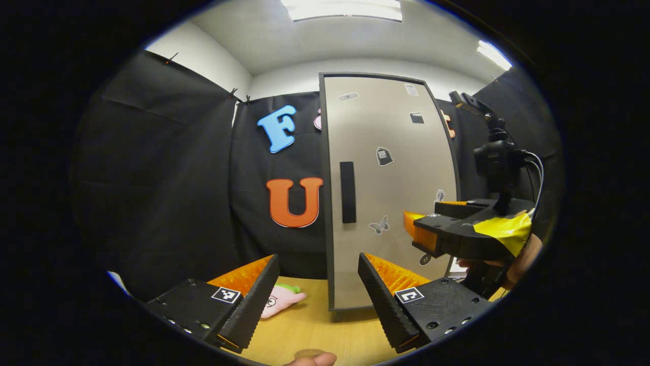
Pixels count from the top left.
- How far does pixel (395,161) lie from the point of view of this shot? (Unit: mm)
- approx. 350mm
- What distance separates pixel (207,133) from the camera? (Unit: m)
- approx. 0.653m
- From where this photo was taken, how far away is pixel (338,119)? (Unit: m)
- approx. 0.365m
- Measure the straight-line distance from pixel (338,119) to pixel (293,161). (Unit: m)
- approx. 0.511m
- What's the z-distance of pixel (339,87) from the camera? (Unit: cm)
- approx. 37.8cm
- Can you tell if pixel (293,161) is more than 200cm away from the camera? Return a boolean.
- false
